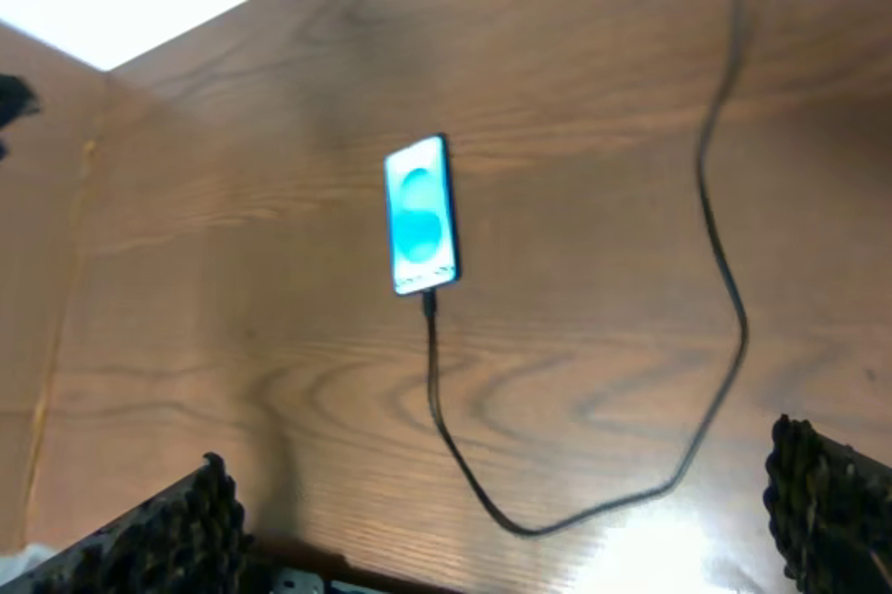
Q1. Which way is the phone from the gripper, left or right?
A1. Left.

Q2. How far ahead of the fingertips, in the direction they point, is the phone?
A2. 424 millimetres.

